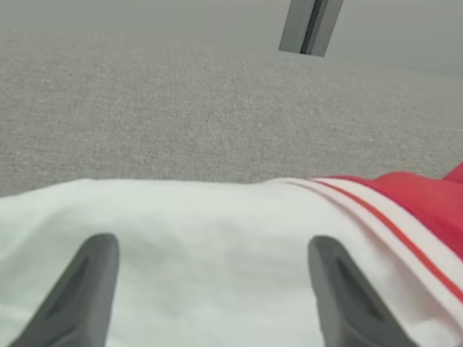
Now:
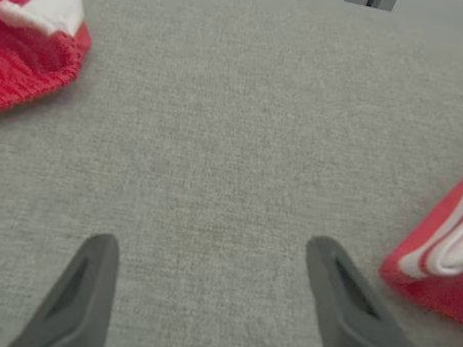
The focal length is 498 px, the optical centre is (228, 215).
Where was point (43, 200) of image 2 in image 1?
out of view
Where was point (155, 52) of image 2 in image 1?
[57, 128]
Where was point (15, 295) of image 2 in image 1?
out of view
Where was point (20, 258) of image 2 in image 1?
out of view
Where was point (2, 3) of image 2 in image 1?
out of view
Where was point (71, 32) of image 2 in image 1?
out of view
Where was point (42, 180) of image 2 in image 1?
out of view
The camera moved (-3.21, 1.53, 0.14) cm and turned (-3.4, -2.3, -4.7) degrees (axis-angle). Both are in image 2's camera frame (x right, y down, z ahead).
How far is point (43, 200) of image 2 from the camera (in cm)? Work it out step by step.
In image 1: out of view, so can't triangulate
Depth ≈ 15.4 cm
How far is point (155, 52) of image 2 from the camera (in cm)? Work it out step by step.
In image 1: (57, 128)
Lens distortion: small
Corrected for the turn = (57, 128) rotated by (3.4, 2.3, 4.7) degrees = (86, 86)
Disparity in x = 86 - 155 = -69 px
Pixels from centre = 86 - 228 = -142 px
Depth = (focal length × move right - pixels from centre × move ahead) / disparity = (498 × (-3.21) - (-142) × 0.14) / (-69) = (-1598.58 - (-19.88)) / (-69) = -1578.7 / (-69) = 22.9 cm
